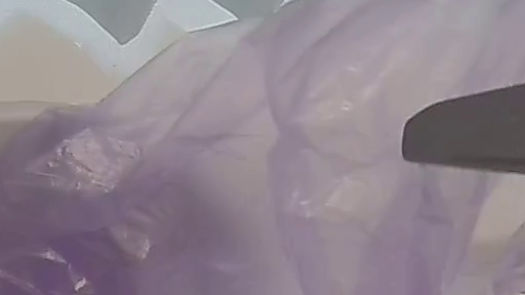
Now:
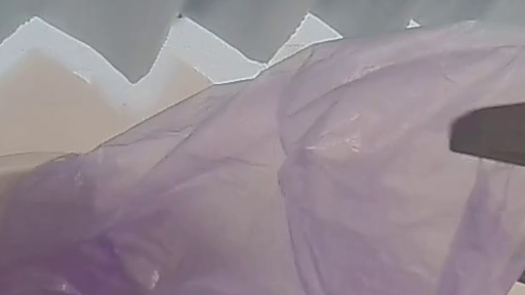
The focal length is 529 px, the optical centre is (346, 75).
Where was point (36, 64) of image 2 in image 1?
[23, 24]
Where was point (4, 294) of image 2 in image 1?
out of view
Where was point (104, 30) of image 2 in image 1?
out of view
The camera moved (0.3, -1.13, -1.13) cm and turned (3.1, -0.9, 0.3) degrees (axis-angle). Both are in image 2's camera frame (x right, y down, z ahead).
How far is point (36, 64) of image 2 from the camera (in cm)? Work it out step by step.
Match in image 1: (23, 24)
Lens distortion: too large to triangulate
Depth by eye ≈ 56.3 cm
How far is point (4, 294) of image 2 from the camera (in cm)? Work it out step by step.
Match in image 1: out of view, so can't triangulate
Depth by eye ≈ 26.9 cm
